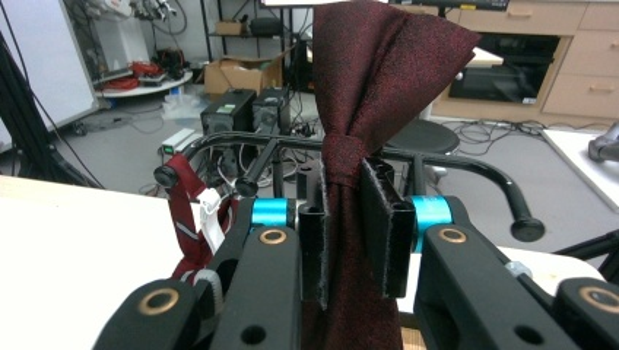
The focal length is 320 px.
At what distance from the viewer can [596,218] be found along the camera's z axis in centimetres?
144.2

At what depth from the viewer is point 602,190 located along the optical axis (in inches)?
60.59

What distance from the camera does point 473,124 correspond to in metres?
2.297

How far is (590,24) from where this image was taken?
1.876 m

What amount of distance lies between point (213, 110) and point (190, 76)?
1.623 metres

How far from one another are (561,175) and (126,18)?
3.134 meters

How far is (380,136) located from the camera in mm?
103

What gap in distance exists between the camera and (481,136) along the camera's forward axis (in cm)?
215.0

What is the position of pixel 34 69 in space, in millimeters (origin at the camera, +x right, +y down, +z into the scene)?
(-1557, -594, 1780)

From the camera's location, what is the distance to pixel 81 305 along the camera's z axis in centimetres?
31.2

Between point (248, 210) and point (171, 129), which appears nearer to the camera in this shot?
point (248, 210)

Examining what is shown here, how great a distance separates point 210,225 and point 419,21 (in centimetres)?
15.5

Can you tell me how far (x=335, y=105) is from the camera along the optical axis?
100mm

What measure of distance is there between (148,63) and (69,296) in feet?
9.280

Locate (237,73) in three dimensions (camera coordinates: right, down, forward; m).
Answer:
(-0.556, -0.770, 2.423)

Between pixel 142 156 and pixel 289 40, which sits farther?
pixel 289 40

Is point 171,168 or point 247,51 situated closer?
point 171,168

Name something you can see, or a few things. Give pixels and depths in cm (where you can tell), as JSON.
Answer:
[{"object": "dark red bow tie", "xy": [375, 66]}, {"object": "white tag", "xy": [210, 223], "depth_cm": 19.0}]
